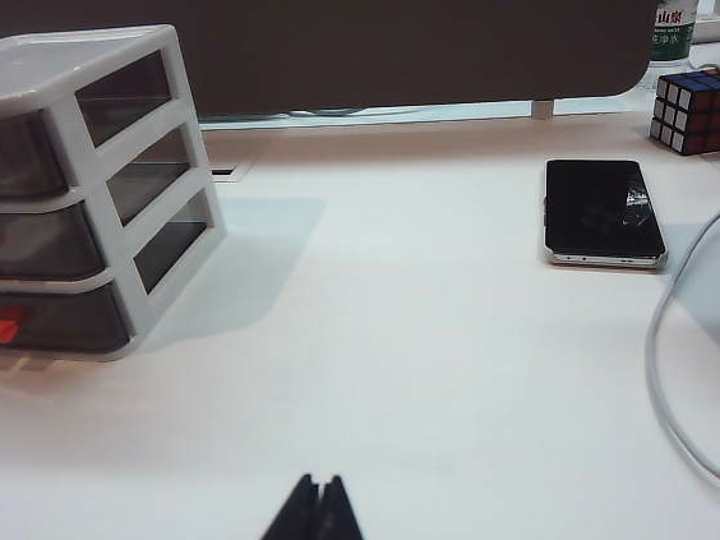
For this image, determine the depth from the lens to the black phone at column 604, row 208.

From where the picture was taken, the black phone at column 604, row 208 is about 43.0 centimetres away.

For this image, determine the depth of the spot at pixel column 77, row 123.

From where the picture was taken, the spot at pixel column 77, row 123 is about 30.8 centimetres away.

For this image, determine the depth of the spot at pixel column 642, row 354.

From where the picture was taken, the spot at pixel column 642, row 354 is about 31.3 centimetres away.

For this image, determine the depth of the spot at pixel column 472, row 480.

From where the picture was taken, the spot at pixel column 472, row 480 is about 25.7 centimetres away.

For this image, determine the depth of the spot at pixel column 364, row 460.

From where the picture was taken, the spot at pixel column 364, row 460 is about 27.3 centimetres away.

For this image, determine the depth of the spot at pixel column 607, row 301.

From where the picture was taken, the spot at pixel column 607, row 301 is about 35.6 centimetres away.

